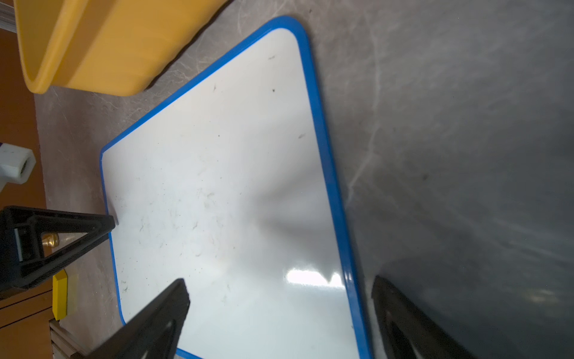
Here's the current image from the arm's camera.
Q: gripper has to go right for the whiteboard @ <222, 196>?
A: no
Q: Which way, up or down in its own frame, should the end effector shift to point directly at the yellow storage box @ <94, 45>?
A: up
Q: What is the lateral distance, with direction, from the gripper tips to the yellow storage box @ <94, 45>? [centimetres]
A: 12.3 centimetres to the left
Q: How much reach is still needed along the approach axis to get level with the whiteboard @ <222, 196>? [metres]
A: 0.067 metres
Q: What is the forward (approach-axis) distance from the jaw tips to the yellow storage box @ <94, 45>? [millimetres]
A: 89 millimetres
